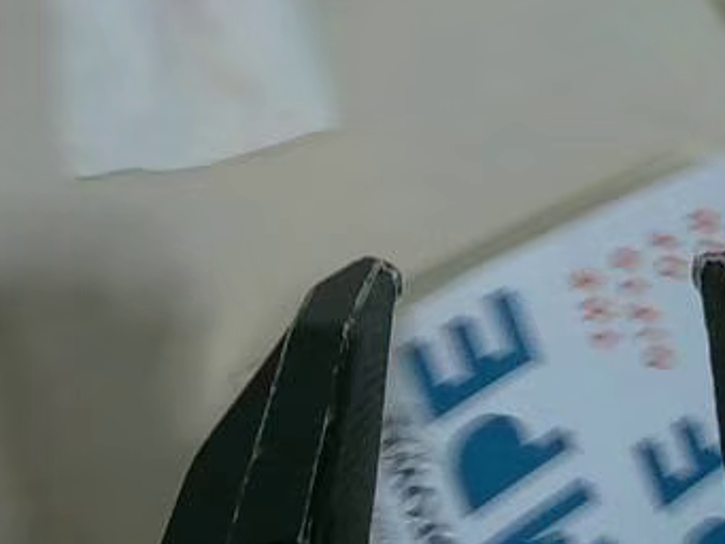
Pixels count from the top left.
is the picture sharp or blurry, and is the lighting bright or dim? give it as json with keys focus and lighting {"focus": "blurry", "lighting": "dim"}
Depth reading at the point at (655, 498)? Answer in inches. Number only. 11.1
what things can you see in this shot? there's a white item printed with blue letters, a white sheet-like thing, a pale beige surface and the black gripper fingers.
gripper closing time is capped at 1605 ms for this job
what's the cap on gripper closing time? 1605 ms
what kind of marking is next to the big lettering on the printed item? a cluster of reddish dots
